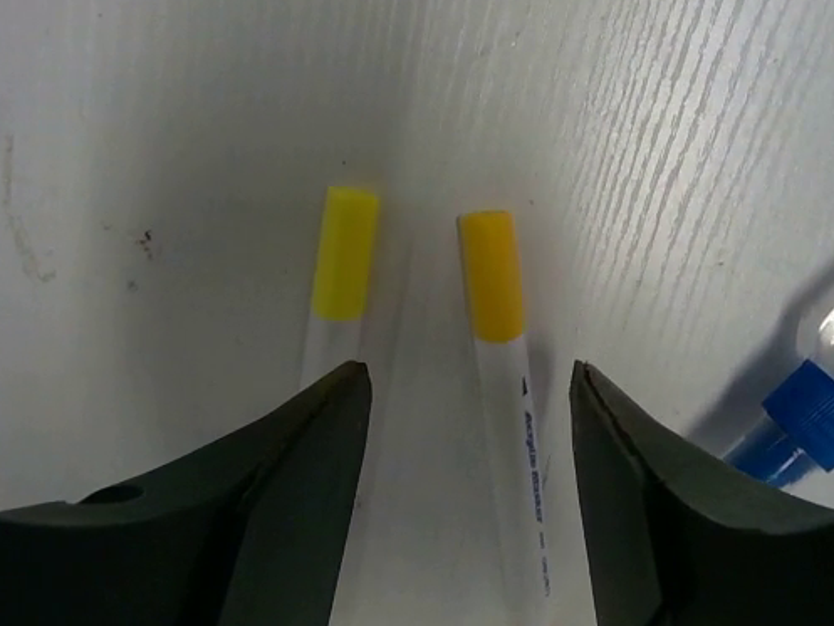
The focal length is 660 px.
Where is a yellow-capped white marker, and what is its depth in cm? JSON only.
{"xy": [489, 242], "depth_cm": 15.6}
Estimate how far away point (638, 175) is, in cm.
15.6
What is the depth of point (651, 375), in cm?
17.0
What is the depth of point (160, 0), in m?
0.146
